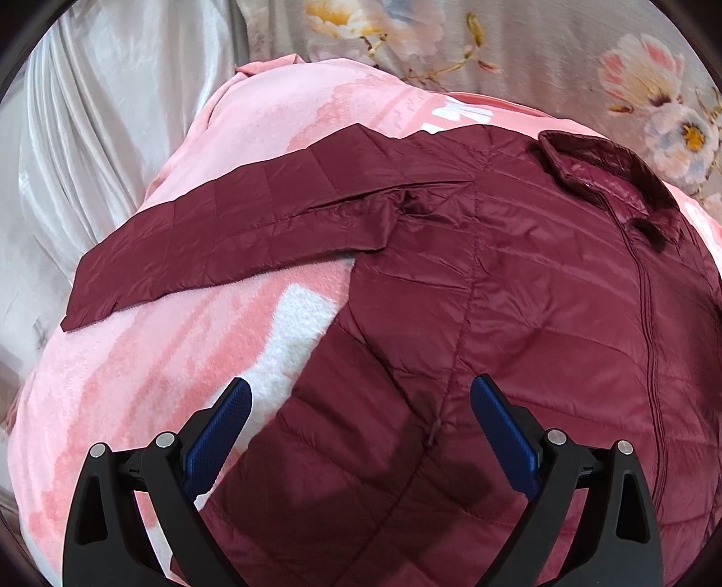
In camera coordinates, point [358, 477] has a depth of 12.1 centimetres.
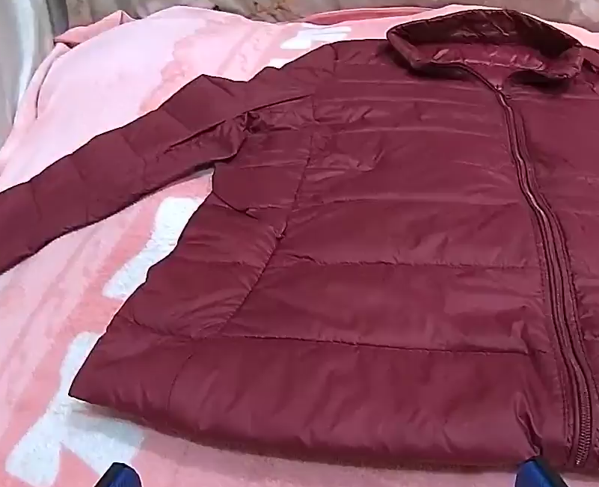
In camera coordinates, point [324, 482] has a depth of 19.7 centimetres.
